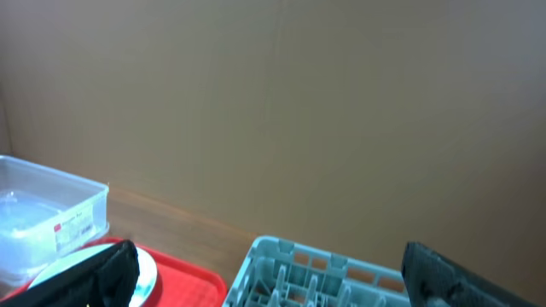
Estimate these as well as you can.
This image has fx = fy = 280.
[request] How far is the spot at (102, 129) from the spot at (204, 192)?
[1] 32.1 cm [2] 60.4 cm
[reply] [1] 32.1 cm
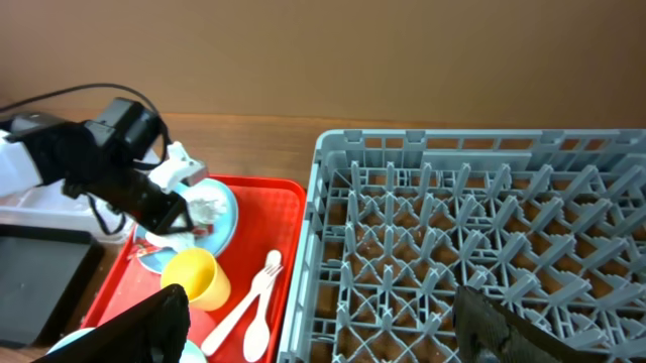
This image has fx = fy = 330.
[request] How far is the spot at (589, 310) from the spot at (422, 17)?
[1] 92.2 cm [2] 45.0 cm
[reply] [2] 45.0 cm
